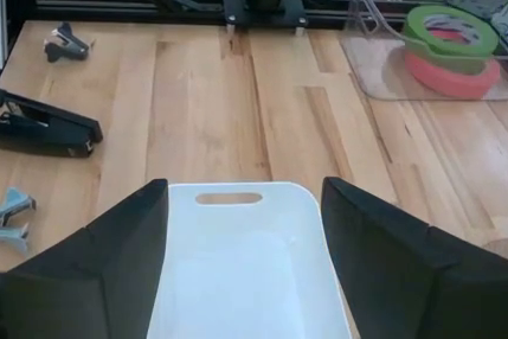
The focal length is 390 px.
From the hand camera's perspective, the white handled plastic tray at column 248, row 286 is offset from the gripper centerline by 7.7 in down.
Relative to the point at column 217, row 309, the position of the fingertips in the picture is higher.
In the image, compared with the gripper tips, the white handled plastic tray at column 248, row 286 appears lower.
